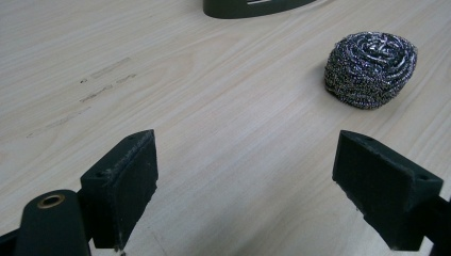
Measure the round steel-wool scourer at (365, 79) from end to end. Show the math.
Real size ≈ 5.5 cm
Opposite edges: (357, 105), (381, 34)
Size in the image = √((381 − 357)² + (105 − 34)²) = 75 px
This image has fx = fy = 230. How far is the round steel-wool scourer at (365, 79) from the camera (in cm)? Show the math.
Depth = focal length × real size / size in the image = 230 × 5.5 / 75 = 16.9 cm
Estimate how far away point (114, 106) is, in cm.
19.3
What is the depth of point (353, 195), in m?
0.087
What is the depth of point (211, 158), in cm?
16.2
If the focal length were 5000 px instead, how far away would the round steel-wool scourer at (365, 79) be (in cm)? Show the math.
Depth = focal length × real size / size in the image = 5000 × 5.5 / 75 = 366.7 cm
